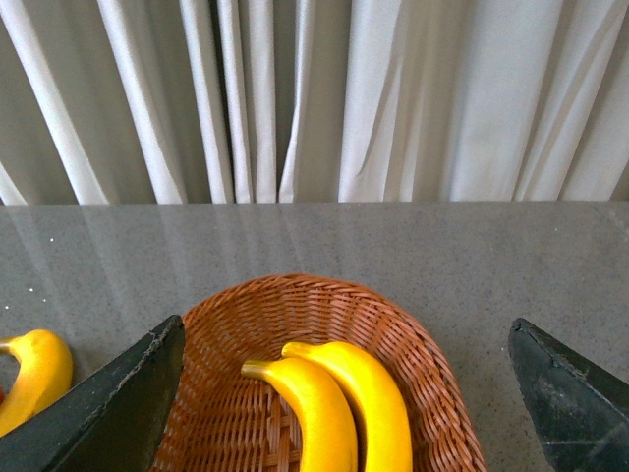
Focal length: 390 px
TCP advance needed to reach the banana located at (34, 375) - 0.146 meters
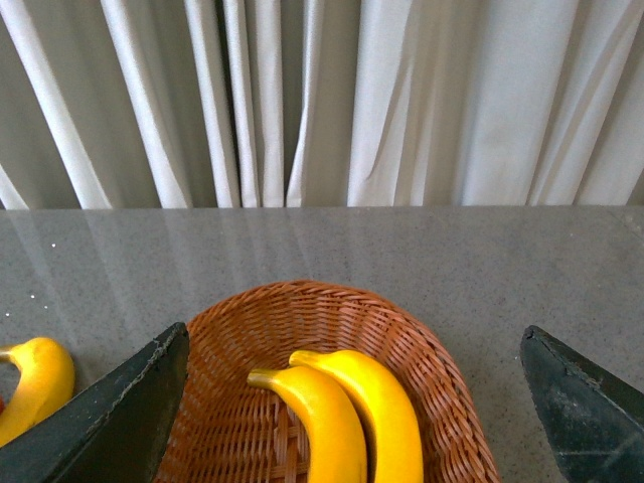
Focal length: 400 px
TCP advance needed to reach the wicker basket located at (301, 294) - 0.218 meters
